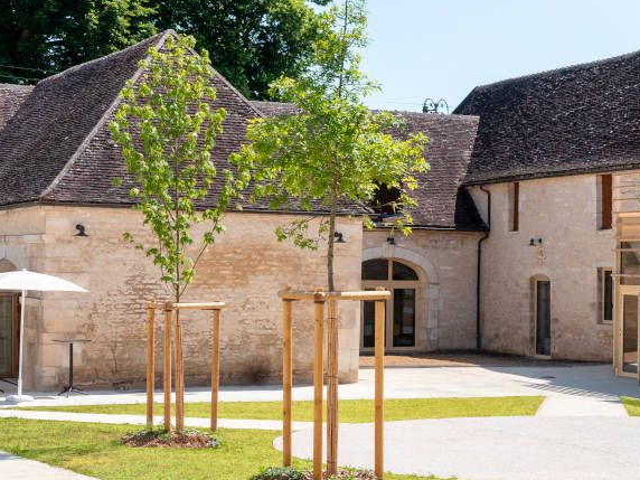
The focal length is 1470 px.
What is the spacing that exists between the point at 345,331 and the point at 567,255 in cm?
918

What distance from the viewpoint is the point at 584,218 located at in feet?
109

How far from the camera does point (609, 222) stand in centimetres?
3280

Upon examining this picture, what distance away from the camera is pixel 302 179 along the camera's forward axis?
1421 cm

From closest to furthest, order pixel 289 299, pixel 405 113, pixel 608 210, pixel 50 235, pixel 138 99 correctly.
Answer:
pixel 289 299, pixel 138 99, pixel 50 235, pixel 608 210, pixel 405 113

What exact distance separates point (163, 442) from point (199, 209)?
31.8ft

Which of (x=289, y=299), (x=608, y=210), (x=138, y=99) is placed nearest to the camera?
(x=289, y=299)

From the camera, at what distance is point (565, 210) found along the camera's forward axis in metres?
34.1

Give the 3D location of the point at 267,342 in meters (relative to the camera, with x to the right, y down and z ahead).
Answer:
(-0.89, 1.85, 26.98)

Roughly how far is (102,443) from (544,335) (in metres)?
20.1

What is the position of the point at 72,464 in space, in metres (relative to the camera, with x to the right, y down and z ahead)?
(-2.38, 2.21, 15.08)

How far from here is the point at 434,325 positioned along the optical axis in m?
37.4

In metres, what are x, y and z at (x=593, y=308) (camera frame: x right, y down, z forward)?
(6.19, 1.56, 33.00)

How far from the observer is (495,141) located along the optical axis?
38.2 m

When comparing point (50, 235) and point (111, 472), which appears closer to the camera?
point (111, 472)

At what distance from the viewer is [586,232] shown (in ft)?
109

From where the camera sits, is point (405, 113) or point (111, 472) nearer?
point (111, 472)

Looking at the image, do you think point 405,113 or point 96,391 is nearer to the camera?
point 96,391

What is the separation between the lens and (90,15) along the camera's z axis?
42.7 m

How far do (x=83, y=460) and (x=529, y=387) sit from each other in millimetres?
12412

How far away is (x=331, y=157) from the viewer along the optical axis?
13.9 meters

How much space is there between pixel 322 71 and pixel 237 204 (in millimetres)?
12733

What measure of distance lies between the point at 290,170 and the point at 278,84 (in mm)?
908
